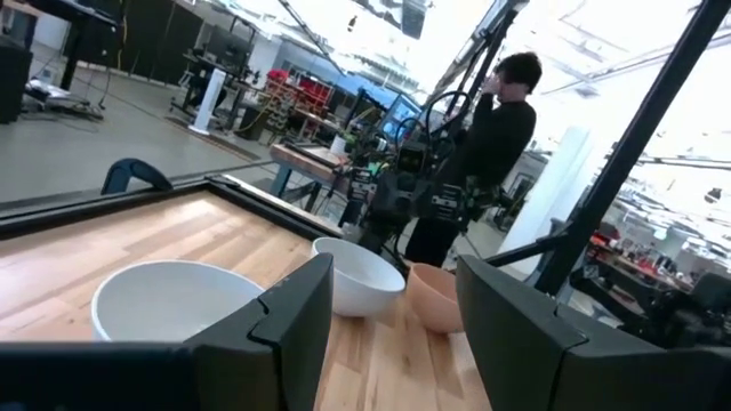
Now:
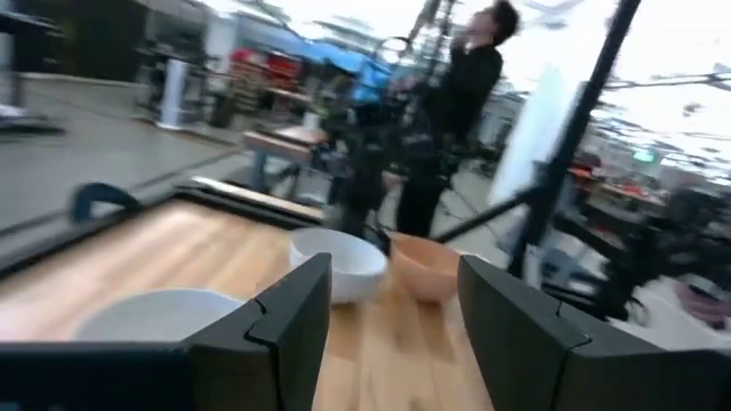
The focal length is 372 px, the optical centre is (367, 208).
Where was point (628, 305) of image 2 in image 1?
hidden
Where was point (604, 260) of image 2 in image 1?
[621, 324]
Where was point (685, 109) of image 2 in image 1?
[710, 194]
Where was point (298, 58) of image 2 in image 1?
[332, 87]
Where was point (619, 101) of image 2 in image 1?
[642, 175]
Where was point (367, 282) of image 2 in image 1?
[380, 300]
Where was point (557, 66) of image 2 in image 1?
[584, 132]
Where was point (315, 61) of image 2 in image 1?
[349, 91]
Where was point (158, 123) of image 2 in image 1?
[189, 126]
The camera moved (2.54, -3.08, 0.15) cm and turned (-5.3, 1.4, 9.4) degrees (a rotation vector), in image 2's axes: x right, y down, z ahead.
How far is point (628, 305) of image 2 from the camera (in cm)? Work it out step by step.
In image 1: hidden, so can't triangulate
Estimated depth ≈ 80.0 cm
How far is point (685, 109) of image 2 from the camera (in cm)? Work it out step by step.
In image 1: (710, 194)
Lens distortion: small
Without the rotation = (710, 194) rotated by (5.3, -1.4, -9.4) degrees = (689, 105)
Shift in x = 689 - 685 = 4 px, too small to triangulate
Estimated depth ≈ 369.6 cm
